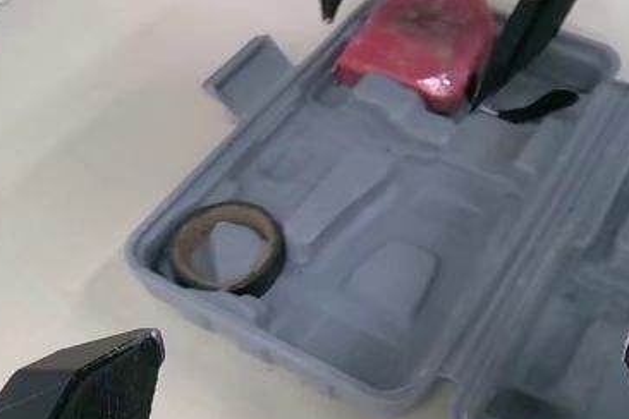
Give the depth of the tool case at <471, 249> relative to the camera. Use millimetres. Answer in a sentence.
The depth of the tool case at <471, 249> is 252 mm.
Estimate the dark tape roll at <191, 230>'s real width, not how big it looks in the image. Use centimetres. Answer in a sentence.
Measured across, the dark tape roll at <191, 230> comes to 4.3 cm.
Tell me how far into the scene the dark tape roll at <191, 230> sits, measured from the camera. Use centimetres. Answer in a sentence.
Measured from the camera, the dark tape roll at <191, 230> is 25.4 cm away.
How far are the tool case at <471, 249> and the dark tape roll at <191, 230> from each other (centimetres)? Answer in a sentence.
From the tool case at <471, 249> to the dark tape roll at <191, 230> it is 10.4 cm.
